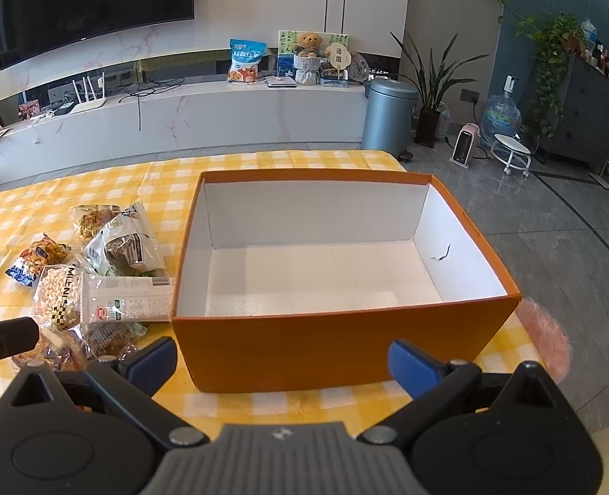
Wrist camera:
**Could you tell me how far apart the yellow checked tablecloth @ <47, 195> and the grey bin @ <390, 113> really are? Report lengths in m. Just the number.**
1.418

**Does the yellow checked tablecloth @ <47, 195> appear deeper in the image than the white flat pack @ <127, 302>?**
Yes

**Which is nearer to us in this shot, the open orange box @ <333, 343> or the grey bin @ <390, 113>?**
open orange box

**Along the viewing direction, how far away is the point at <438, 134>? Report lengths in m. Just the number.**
1.878

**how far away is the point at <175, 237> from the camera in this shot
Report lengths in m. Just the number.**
0.435

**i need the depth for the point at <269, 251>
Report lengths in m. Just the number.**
0.420

